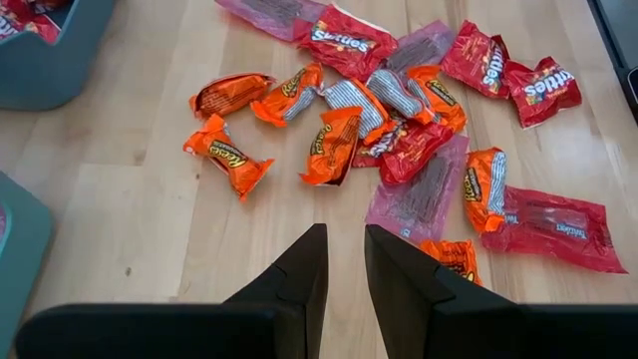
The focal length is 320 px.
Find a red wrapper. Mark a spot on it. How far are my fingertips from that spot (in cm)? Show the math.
Where the fingertips would meet: at (351, 239), depth ≈ 11.0 cm
Red wrapper: at (543, 86), depth ≈ 30.7 cm
Forward = object depth - fingertip depth = 30.7 - 11.0 = 19.7 cm
Right of the fingertips ≈ 20.3 cm
Down from the fingertips ≈ -11.2 cm
Straight-line distance = sqrt(forward^2 + right^2 + down^2) = sqrt(19.7^2 + 20.3^2 + (-11.2)^2) = 30.4 cm
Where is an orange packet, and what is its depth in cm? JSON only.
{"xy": [209, 144], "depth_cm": 25.0}
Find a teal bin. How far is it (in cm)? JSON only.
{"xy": [45, 69], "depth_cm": 23.5}
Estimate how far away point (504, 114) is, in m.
0.313
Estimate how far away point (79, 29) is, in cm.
25.9
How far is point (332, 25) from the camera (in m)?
0.330
